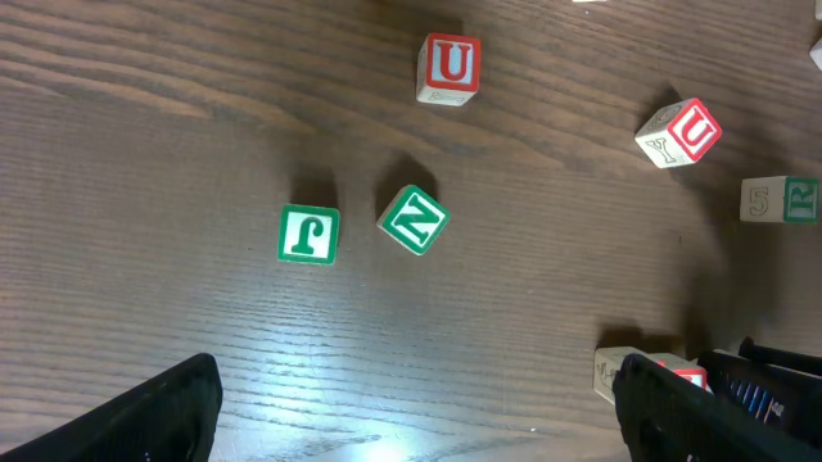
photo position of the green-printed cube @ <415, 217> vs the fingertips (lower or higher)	higher
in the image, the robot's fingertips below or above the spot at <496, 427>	above
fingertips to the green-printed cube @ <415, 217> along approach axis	5.5 inches
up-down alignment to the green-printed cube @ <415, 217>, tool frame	down 0.9 inches
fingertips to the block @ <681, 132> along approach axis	7.3 inches
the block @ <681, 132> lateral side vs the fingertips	right
